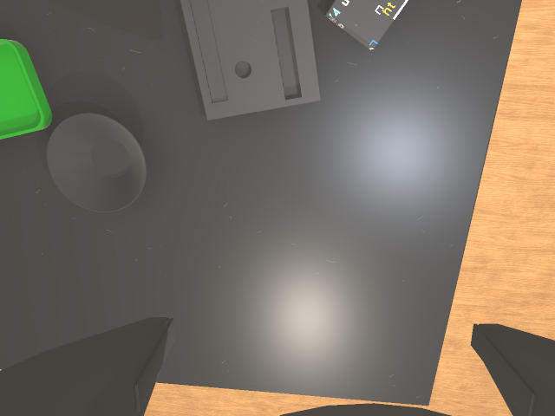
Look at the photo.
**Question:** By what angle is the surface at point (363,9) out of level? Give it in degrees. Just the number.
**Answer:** 0

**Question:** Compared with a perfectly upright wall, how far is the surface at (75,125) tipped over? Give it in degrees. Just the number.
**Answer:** 41

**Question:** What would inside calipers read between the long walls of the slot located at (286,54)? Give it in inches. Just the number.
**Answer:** 0.6

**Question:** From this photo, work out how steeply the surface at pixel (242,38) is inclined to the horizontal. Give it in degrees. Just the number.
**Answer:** 0

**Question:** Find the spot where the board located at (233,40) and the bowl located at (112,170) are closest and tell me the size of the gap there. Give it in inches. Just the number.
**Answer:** 2.5

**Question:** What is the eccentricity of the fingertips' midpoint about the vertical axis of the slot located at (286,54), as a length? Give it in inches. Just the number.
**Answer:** 3.4

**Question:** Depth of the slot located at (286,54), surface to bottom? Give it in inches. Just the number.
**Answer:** 0.4

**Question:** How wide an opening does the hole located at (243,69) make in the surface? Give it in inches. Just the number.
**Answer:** 0.6

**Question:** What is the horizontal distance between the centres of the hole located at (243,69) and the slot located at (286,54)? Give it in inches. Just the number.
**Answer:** 1.5

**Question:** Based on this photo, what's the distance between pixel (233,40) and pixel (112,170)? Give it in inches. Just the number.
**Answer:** 6.8

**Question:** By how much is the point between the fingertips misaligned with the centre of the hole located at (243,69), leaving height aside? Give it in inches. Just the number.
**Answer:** 3.6

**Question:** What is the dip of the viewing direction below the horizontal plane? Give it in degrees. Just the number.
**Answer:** 71

